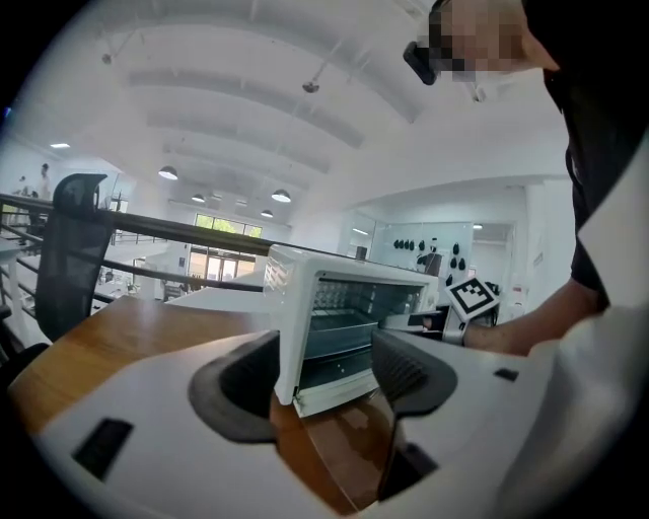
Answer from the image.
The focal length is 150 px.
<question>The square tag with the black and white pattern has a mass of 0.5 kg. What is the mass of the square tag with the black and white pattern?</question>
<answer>0.5 kg</answer>
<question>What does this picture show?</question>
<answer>A wide-angle view from a gripper shows a white toaster oven on a wooden table in a bright, open room, with a person in dark clothing reaching in from the right.</answer>
<question>Quick one: point x=235, y=177 or point x=321, y=155, which is farther out from the camera? Reply in plain English.</question>
<answer>For point x=321, y=155 versus point x=235, y=177, the deeper object is point x=235, y=177.</answer>
<question>Which is more close to camera, point x=424, y=151 or point x=281, y=180? Reply in plain English.</question>
<answer>Depth-wise, of point x=424, y=151 and point x=281, y=180, the nearer is point x=424, y=151.</answer>
<question>Less than 0.7ft between the lens and the oven located at x=334, y=314?</question>
<answer>No</answer>
<question>If I drew a straight line from point x=391, y=216 to the oven located at x=334, y=314, how long would it be? Give it in feet. Reply in plain English.</question>
<answer>Point x=391, y=216 and the oven located at x=334, y=314 are 14.2ft apart.</answer>
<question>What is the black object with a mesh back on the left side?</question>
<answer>It is an office chair.</answer>
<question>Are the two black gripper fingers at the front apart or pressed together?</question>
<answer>The gripper fingers are apart.</answer>
